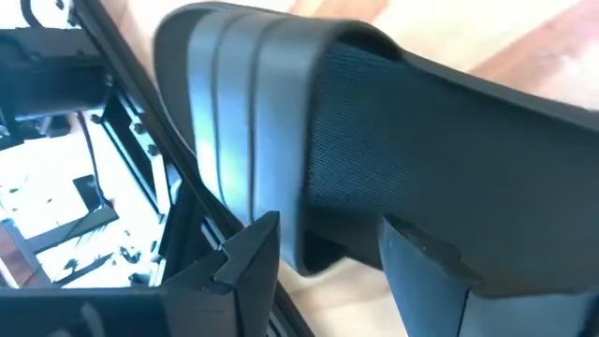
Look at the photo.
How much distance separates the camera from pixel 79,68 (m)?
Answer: I'd estimate 0.222 metres.
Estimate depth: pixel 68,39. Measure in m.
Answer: The depth is 0.217 metres.
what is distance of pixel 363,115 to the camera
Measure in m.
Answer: Estimated at 0.144 metres.
